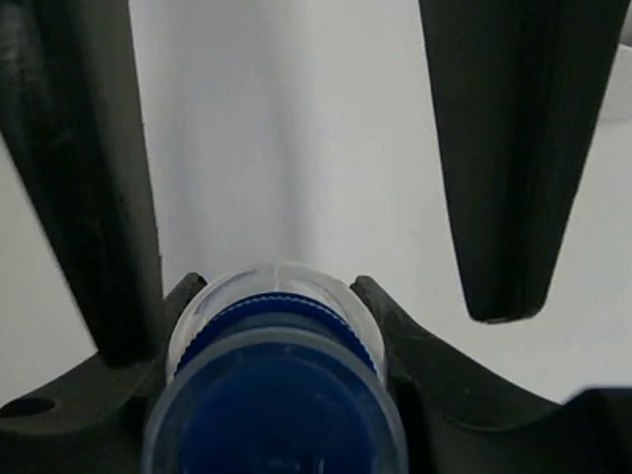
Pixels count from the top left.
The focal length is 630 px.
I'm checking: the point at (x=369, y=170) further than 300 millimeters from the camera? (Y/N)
Y
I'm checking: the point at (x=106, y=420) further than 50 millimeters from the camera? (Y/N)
Y
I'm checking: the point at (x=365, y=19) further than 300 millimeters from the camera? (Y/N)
Y
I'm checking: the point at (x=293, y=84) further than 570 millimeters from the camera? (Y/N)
N
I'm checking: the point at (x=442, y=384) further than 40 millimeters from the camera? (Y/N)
Y
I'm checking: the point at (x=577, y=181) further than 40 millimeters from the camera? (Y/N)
Y
